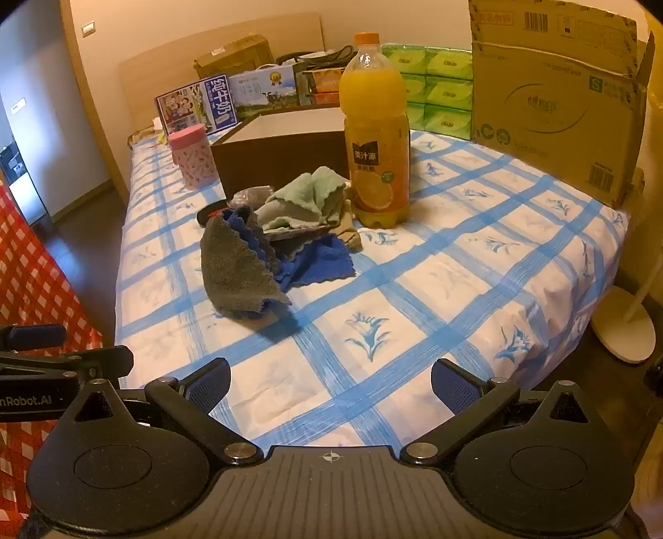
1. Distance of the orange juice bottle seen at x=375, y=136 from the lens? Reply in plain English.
Roughly 0.348 meters.
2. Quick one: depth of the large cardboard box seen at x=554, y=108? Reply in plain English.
Somewhere near 0.420 meters.
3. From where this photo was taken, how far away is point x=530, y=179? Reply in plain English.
0.504 meters from the camera.
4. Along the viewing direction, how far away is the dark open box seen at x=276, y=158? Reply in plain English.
Looks like 0.476 meters.
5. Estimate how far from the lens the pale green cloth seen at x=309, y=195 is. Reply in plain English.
It's 0.393 meters away.
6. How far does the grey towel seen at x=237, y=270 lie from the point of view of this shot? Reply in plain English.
The depth is 0.335 meters.
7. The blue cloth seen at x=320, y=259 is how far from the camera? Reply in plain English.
Approximately 0.387 meters.
